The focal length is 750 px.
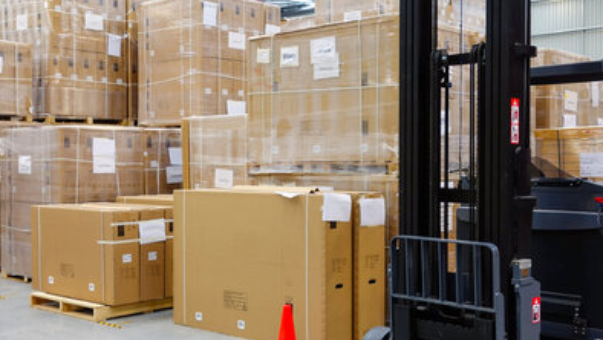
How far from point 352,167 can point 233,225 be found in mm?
982

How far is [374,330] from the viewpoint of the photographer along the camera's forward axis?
13.9ft

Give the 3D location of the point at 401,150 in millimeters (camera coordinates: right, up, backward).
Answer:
(535, 101, -4012)

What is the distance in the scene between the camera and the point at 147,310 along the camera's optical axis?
6.53 metres

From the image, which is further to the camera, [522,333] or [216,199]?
[216,199]

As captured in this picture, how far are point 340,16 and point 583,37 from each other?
45.2 ft

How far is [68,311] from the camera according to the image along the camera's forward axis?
6605mm

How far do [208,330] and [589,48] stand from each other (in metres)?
15.8

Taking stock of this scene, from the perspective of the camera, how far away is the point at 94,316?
20.6ft

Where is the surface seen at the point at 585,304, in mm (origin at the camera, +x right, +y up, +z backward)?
(1590, -750, -4162)

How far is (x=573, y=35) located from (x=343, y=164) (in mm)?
15291

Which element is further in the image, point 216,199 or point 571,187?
point 216,199

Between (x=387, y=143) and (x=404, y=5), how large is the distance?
158 centimetres

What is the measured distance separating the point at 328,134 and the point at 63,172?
3.39 meters

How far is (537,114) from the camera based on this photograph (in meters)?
6.96

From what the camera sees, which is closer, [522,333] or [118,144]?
[522,333]

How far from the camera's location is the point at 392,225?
5.54 metres

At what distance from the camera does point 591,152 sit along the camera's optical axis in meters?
6.16

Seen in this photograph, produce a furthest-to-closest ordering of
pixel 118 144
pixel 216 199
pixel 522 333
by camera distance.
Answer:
pixel 118 144 → pixel 216 199 → pixel 522 333

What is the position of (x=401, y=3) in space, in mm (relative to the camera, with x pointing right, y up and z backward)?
(533, 881, -4020)

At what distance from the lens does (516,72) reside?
3684 mm

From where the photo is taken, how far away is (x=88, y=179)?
314 inches

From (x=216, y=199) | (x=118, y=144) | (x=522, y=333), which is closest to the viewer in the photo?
(x=522, y=333)
